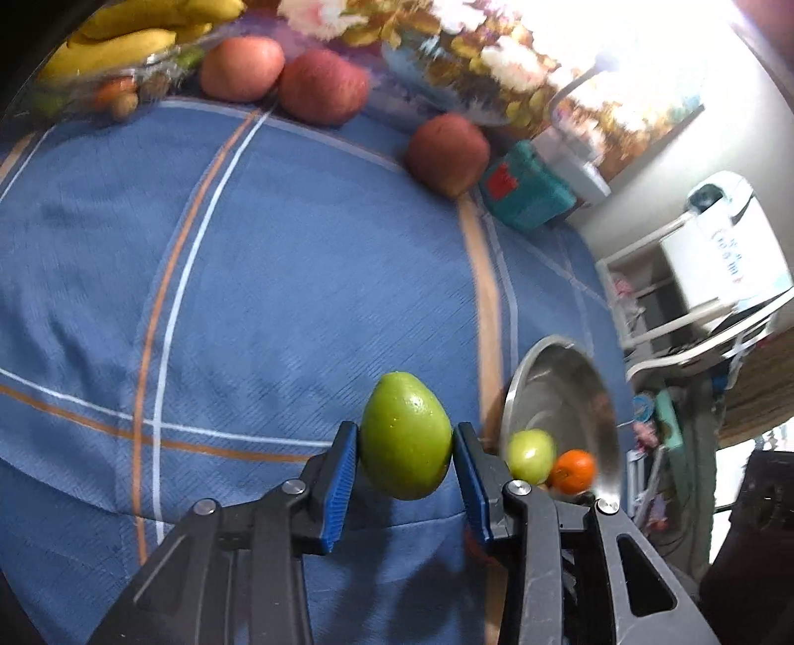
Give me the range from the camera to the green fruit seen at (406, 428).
10.0 cm from the camera.
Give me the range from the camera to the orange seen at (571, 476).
20.6 cm from the camera.
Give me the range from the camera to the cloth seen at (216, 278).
13.0 cm from the camera.
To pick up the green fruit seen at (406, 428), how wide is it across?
3.3 cm wide.
